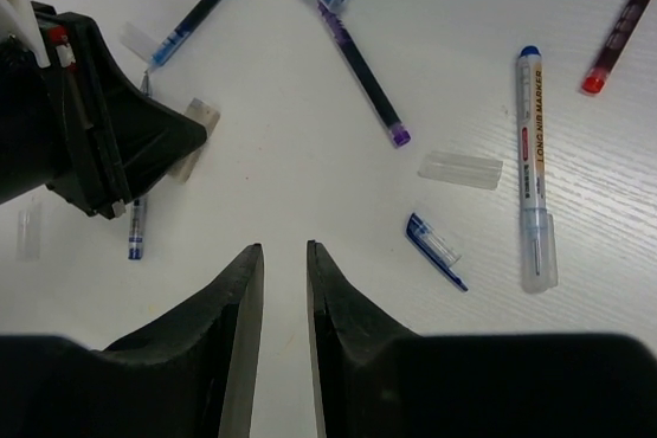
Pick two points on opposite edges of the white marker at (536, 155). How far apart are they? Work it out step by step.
True size ≈ 13.4 cm
Edge pixels: (533, 46), (540, 291)
Apparent size = sqrt((540 - 533)^2 + (291 - 46)^2) = 245 px
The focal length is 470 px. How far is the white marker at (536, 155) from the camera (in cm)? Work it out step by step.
Depth = focal length * true size / apparent size = 470 * 13.4 / 245 = 25.7 cm
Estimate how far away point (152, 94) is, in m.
0.343
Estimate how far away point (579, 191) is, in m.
0.246
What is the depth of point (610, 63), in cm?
24.6
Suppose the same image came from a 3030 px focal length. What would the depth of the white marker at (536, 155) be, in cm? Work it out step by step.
Depth = focal length * true size / apparent size = 3030 * 13.4 / 245 = 165.7 cm
